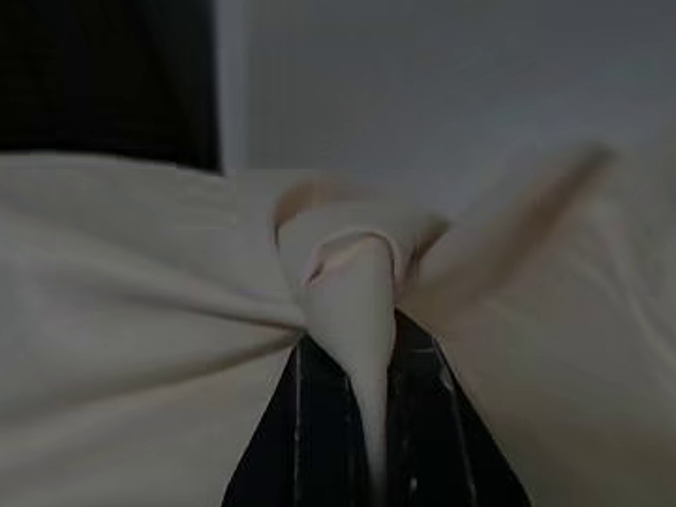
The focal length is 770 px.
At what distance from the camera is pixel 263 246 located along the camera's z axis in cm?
12.5

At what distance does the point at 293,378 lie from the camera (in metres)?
0.089

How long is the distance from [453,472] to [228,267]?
0.194ft

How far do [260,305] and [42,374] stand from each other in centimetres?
4.0

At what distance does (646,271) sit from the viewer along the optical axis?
15.4cm

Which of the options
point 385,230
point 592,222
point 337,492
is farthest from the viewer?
point 592,222

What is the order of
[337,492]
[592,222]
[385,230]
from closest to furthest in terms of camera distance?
[337,492], [385,230], [592,222]

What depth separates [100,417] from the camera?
123mm

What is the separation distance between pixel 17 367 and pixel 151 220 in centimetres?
3.3

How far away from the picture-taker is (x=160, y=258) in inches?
4.99

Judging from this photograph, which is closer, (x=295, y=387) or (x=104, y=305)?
(x=295, y=387)

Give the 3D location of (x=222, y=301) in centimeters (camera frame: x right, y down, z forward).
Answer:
(-1.8, 0.8, 12.1)

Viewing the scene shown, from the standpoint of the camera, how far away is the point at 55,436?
0.123 meters

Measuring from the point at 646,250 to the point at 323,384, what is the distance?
95 mm

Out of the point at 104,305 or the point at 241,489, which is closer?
the point at 241,489

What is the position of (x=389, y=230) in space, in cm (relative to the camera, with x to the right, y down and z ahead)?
(0.7, -0.3, 11.0)

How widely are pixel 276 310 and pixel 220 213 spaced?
2.5 centimetres

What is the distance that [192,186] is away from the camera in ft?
0.462

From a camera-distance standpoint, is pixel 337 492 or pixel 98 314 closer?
pixel 337 492

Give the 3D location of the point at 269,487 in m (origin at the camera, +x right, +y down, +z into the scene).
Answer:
(-0.007, 0.024, 0.078)

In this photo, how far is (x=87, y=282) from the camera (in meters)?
0.127

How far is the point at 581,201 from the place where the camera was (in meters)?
0.160

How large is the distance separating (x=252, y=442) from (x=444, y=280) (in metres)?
0.058
